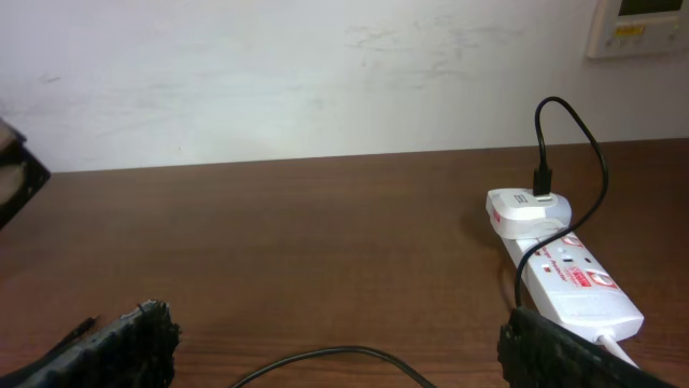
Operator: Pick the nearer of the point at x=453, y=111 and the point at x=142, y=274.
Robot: the point at x=142, y=274
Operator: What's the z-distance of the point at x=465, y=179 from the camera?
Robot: approx. 52.4 cm
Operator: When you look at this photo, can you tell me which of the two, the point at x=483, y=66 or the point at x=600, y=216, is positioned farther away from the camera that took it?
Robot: the point at x=483, y=66
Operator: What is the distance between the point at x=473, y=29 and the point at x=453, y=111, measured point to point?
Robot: approx. 12.7 cm
